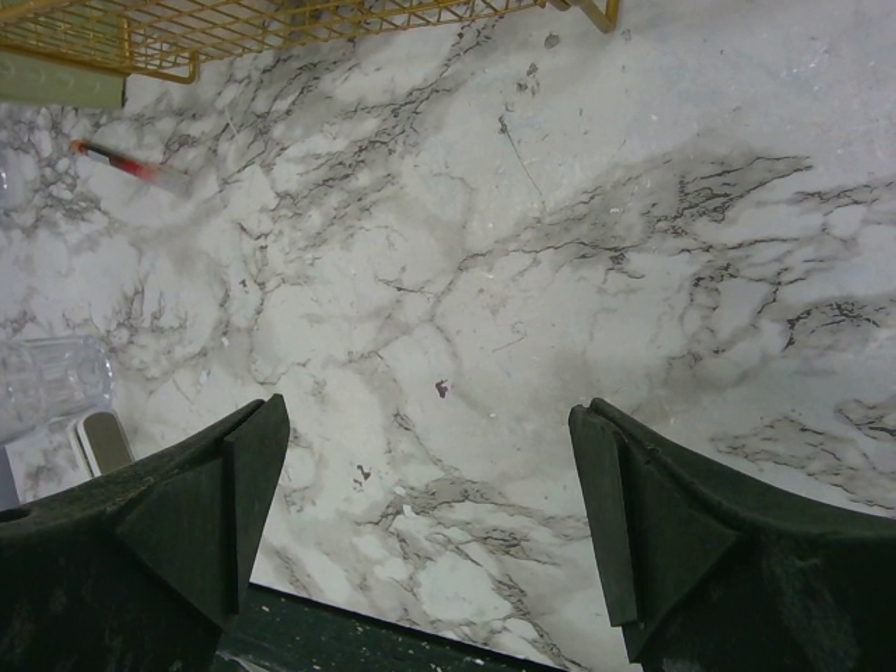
How distant is the red-filled pen at 160,175 from the gripper fingertips, in mm? No need to be exact. Digits only. 317
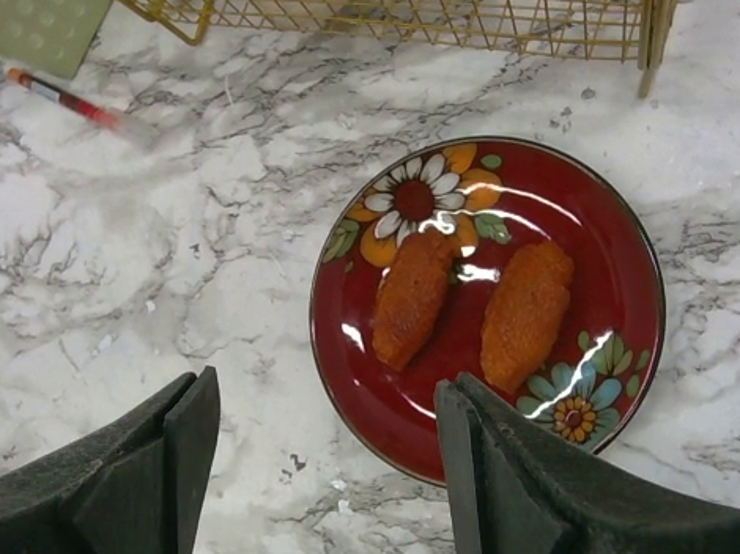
How distant is the red plate at 501,194 from the gripper fingertips, in mm? No need to be exact. Digits only. 171
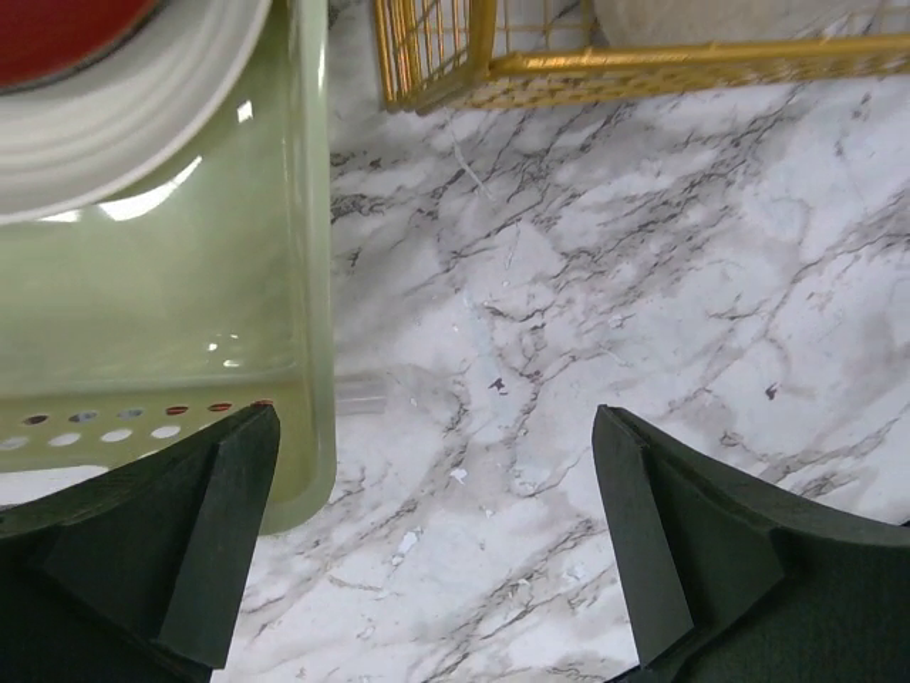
How distant is the red plate at 49,36 from the gripper fingertips, in mm? No need to be exact. Digits only. 153
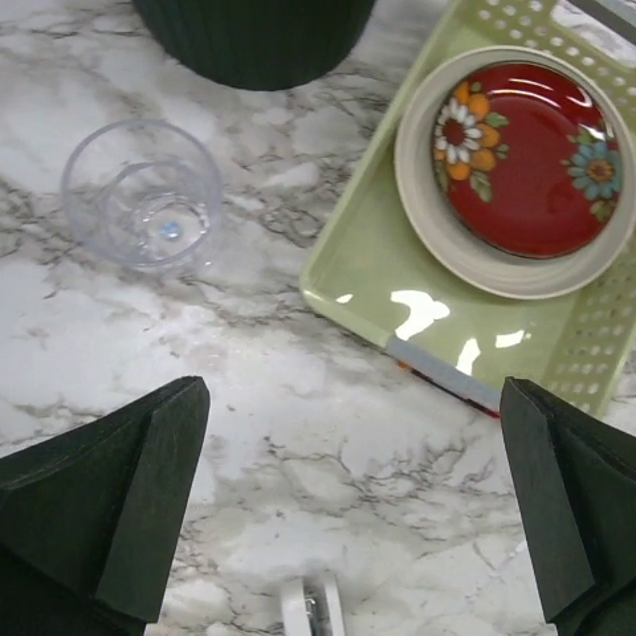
How distant is the pale green perforated tray at 370,277 from the gripper fingertips, in mm? No need to be exact. Digits only. 252
